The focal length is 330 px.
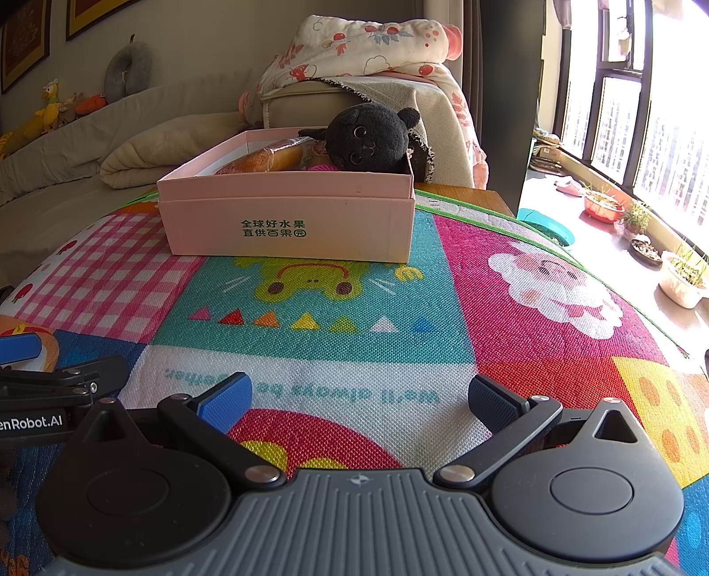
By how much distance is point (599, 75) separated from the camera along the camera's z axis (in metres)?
1.810

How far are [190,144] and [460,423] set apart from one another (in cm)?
70.2

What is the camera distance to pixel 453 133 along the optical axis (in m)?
0.373

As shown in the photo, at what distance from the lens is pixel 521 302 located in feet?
0.675

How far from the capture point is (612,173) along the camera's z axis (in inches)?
79.86

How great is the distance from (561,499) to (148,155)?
842 mm

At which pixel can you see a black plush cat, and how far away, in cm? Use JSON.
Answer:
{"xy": [370, 137], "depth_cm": 22.9}

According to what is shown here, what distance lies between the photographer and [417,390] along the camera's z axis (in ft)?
0.502

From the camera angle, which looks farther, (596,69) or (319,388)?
(596,69)

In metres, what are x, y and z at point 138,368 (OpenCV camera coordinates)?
(-0.127, 0.040, 0.157)

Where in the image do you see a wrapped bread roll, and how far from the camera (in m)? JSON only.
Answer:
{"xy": [265, 160], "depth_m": 0.246}

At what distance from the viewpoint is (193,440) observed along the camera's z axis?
6.2 cm

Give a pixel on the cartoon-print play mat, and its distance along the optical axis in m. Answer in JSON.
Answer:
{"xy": [443, 310], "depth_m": 0.200}

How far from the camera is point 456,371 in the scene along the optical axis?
0.530 feet

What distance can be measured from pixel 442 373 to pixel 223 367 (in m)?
0.114

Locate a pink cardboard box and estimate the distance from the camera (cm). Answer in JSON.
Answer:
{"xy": [286, 219], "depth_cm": 22.4}

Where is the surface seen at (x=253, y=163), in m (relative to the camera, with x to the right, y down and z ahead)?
(-0.087, -0.111, 0.246)

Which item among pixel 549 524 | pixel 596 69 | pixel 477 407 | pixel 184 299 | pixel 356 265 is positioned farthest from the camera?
pixel 596 69

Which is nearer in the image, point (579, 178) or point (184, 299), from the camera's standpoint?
point (184, 299)

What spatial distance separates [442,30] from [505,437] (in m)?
0.537

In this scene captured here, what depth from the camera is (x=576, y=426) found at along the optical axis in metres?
0.071
